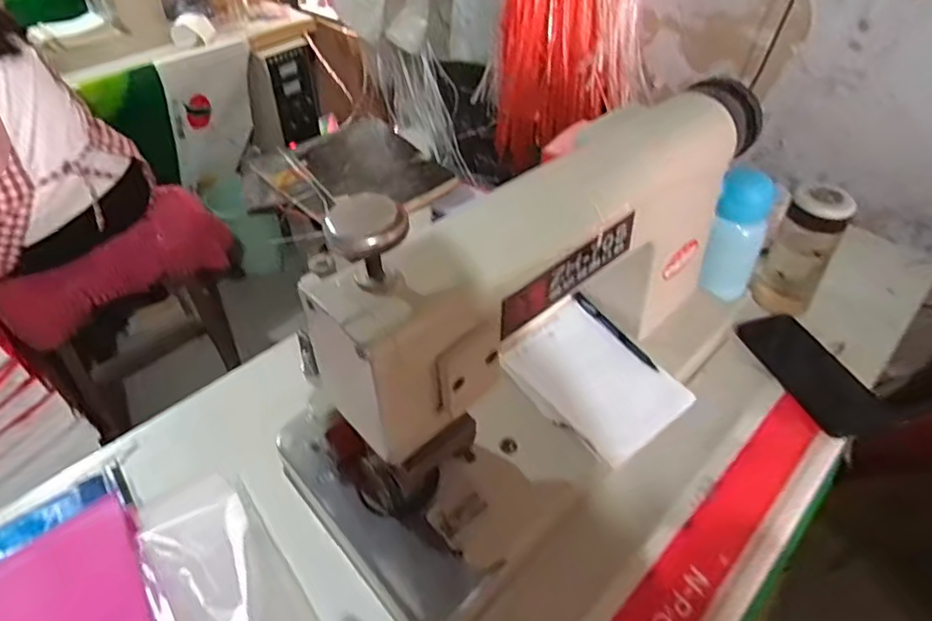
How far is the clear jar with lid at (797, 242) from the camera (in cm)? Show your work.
Endpoints: (832, 185), (768, 313)
Physical size ≈ 18.0 cm
Size in pixels = √((832 − 768)² + (313 − 185)²) = 143 px
Focal length ≈ 580 px
Depth = focal length × physical size / size in pixels = 580 × 18.0 / 143 = 73.0 cm
